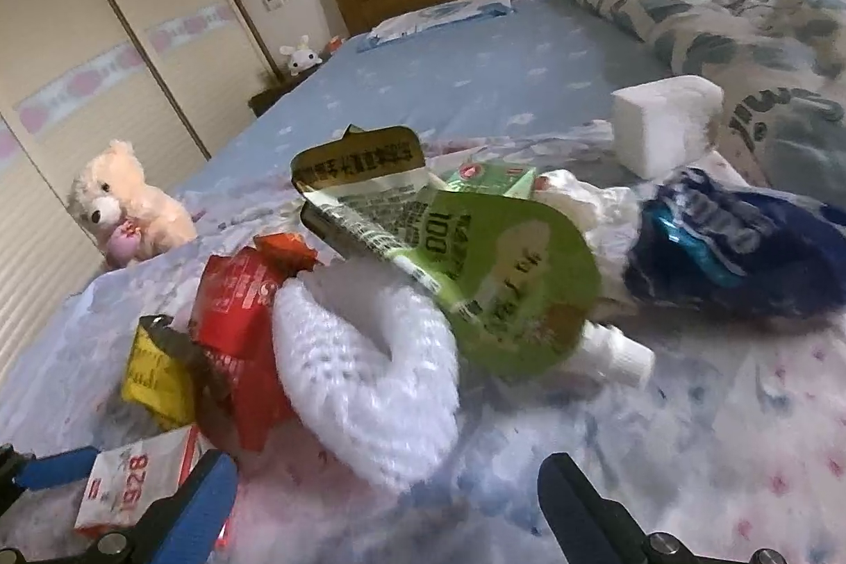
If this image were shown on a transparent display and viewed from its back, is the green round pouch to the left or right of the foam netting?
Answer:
left
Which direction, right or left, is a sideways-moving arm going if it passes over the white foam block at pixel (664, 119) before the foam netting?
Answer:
left
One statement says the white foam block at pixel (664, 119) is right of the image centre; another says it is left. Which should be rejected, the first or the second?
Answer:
the second
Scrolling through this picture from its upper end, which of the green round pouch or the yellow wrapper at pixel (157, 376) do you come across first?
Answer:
the green round pouch
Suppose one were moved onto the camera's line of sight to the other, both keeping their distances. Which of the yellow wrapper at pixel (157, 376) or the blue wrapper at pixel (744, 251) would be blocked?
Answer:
the yellow wrapper
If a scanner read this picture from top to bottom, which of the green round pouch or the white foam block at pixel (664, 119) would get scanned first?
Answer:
the white foam block
